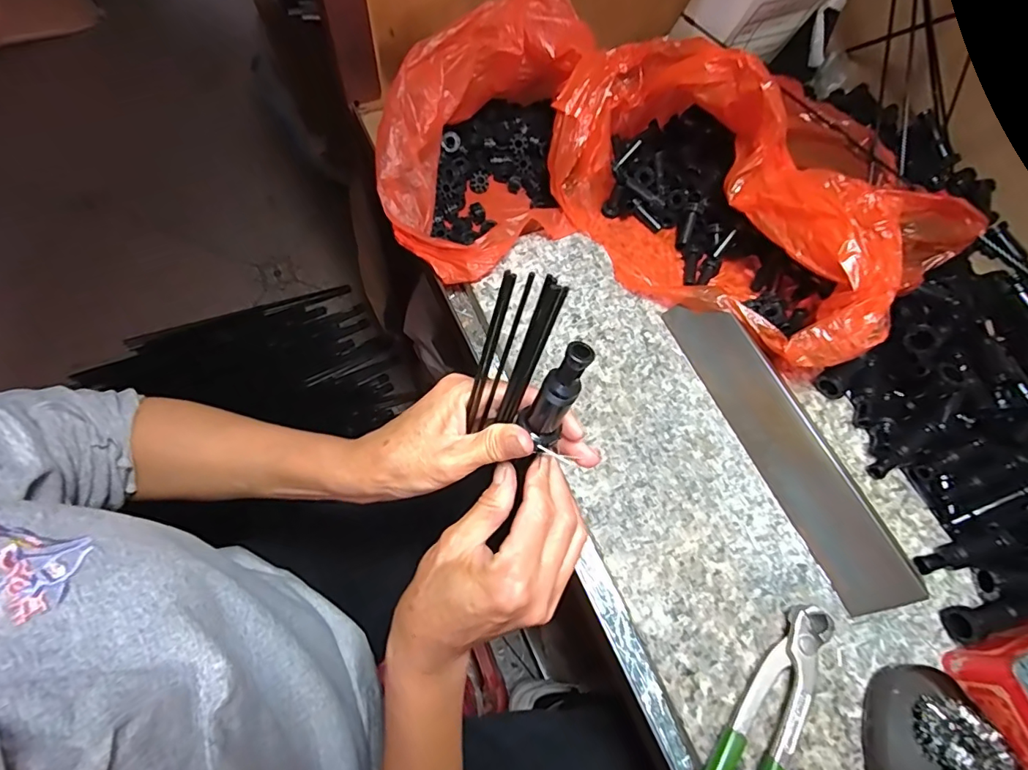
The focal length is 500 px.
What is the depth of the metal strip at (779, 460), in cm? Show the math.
Opposite edges: (704, 312), (892, 609)
Real size ≈ 27.6 cm
Size in the image = √((892 - 704)² + (609 - 312)²) = 352 px
Distance = focal length × real size / size in the image = 500 × 27.6 / 352 = 39.2 cm
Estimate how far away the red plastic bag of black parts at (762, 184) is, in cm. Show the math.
Opposite edges: (561, 87), (891, 310)
Real size ≈ 35.5 cm
Size in the image = √((891 - 561)² + (310 - 87)²) = 398 px
Distance = focal length × real size / size in the image = 500 × 35.5 / 398 = 44.6 cm
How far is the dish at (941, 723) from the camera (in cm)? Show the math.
Opposite edges: (863, 763), (1021, 764)
Real size ≈ 10.0 cm
Size in the image = √((1021 - 863)² + (764 - 763)²) = 158 px
Distance = focal length × real size / size in the image = 500 × 10.0 / 158 = 31.6 cm
